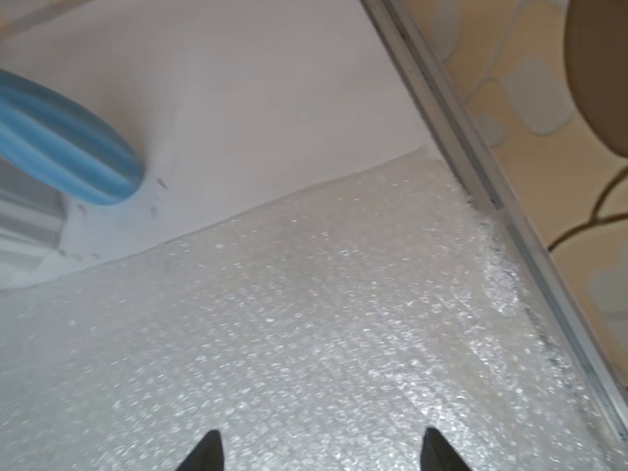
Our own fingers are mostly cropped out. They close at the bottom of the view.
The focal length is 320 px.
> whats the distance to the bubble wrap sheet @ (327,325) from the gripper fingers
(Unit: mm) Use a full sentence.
From the end effector fingertips to the bubble wrap sheet @ (327,325) it is 156 millimeters.
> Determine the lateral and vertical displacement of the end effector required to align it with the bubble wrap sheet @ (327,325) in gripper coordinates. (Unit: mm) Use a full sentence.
Aligning the claw with the bubble wrap sheet @ (327,325) in the tool frame takes 8 millimeters to the right and 62 millimeters down.
